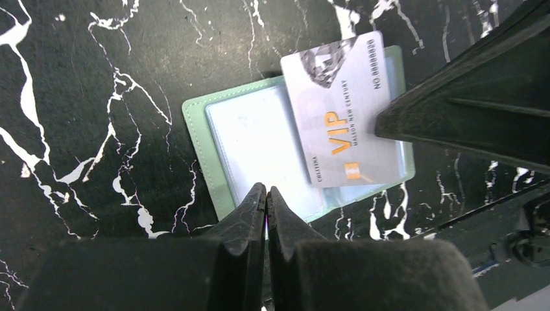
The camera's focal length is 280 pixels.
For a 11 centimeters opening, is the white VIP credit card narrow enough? Yep
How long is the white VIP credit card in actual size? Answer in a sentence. The object referred to as the white VIP credit card is roughly 8.3 centimeters long.
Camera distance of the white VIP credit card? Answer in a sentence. The image puts the white VIP credit card at a depth of 14.8 centimeters.
